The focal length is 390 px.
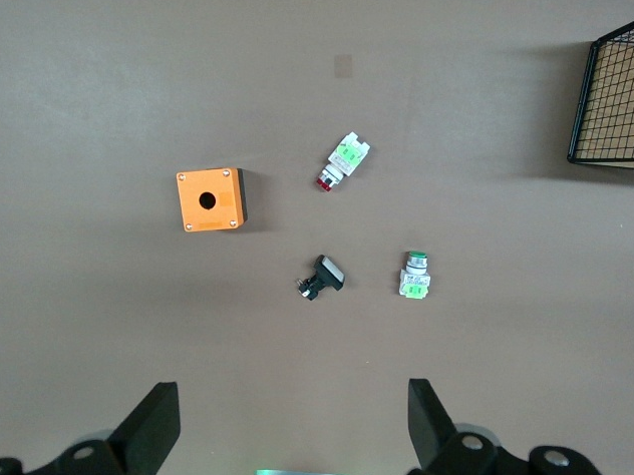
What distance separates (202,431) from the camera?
0.64 metres

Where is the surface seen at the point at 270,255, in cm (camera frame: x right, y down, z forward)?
(-6.8, 2.6, 57.4)

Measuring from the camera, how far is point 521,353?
0.59 metres

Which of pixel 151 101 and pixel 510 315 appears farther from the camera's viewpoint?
pixel 510 315

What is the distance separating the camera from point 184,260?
579 millimetres

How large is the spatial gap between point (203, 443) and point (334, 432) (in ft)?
0.72

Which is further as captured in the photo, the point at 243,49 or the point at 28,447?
the point at 28,447

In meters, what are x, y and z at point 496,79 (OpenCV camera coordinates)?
(0.241, -0.212, 0.518)

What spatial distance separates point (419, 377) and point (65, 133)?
0.64 metres

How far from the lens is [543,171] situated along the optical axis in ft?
1.77

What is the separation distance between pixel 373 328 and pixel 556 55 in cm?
45.3

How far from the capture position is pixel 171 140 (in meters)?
0.55

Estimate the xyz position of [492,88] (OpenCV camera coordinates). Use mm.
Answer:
(236, -201, 520)

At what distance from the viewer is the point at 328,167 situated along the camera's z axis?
52.2 cm

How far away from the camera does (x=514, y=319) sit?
0.58 metres

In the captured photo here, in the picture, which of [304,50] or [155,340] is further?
[155,340]

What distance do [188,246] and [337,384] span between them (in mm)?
316

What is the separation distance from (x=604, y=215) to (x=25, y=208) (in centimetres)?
84.0

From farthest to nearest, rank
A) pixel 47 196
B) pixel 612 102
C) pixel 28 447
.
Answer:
pixel 28 447, pixel 47 196, pixel 612 102

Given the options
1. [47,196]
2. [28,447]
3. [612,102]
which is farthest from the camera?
[28,447]

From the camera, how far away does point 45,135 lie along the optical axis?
1.800 ft

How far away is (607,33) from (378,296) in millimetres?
453

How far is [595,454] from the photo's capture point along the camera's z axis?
24.56 inches
